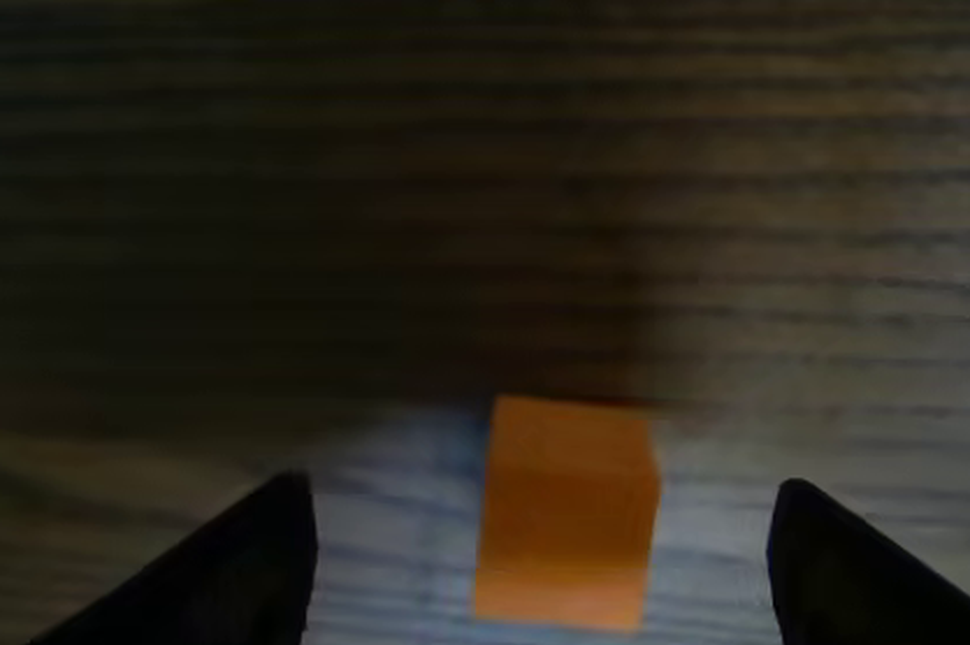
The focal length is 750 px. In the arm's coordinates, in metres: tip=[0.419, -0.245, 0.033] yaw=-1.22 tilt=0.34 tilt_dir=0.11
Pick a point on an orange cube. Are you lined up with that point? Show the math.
Orange cube: pixel (567, 525)
Going straight down, the gripper lands at: (533, 483)
Error right in the image ≈ 0.005 m
Error up in the image ≈ -0.006 m
Image right, in the arm's axes = (cos(yaw), sin(yaw)) = (cos(-1.22), sin(-1.22)) = (0.344, -0.939)
Image up, in the arm's axes = (-sin(yaw), cos(yaw)) = (0.939, 0.344)
Move = error right × image right + error up × image up = 0.005 × (0.344, -0.939) + (-0.006) × (0.939, 0.344) = (-0.004, -0.007) m
Goal = tip + move = (0.419, -0.245) + (-0.004, -0.007) = (0.415, -0.252) m
Length of the move = √((-0.004)² + (-0.007)²) = 0.008 m
Lined up (within 0.02 m)? 0.008 < 0.02, so yes
